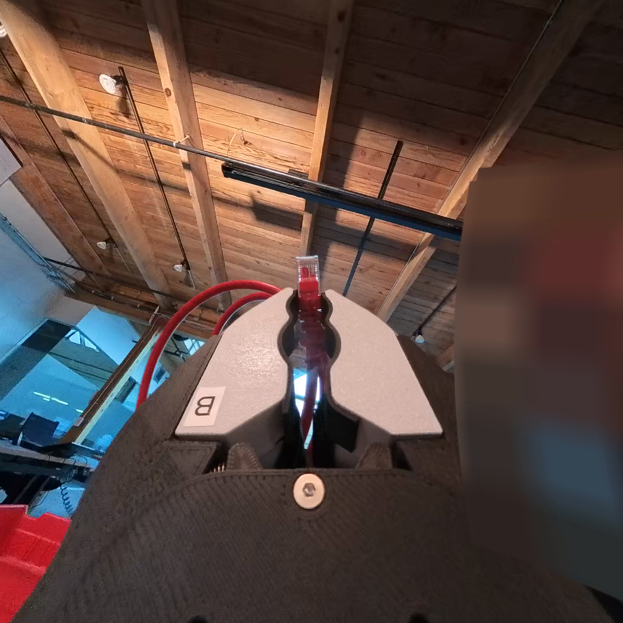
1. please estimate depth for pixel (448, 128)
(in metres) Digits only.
2.01
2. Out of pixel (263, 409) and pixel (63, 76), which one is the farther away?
pixel (63, 76)
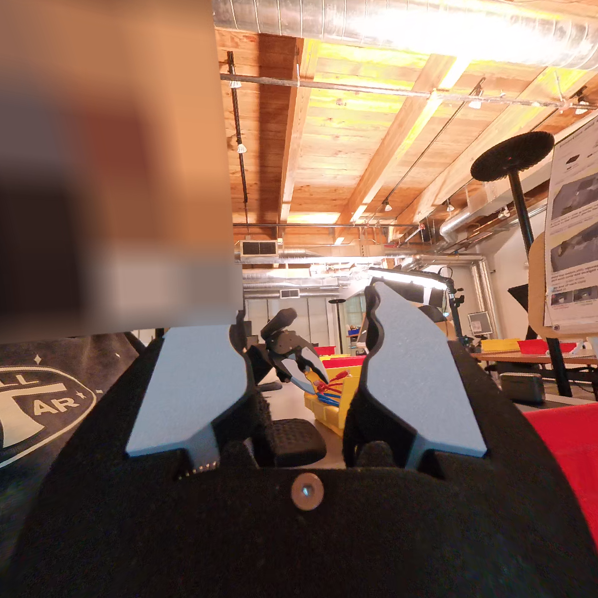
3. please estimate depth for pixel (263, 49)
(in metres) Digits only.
2.43
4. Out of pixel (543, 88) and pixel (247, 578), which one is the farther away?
pixel (543, 88)
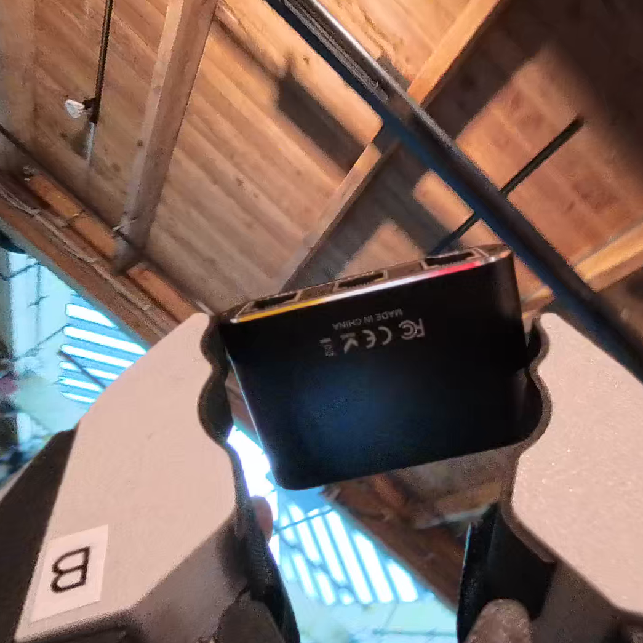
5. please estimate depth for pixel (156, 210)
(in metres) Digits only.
4.37
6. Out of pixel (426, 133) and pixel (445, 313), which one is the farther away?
pixel (426, 133)
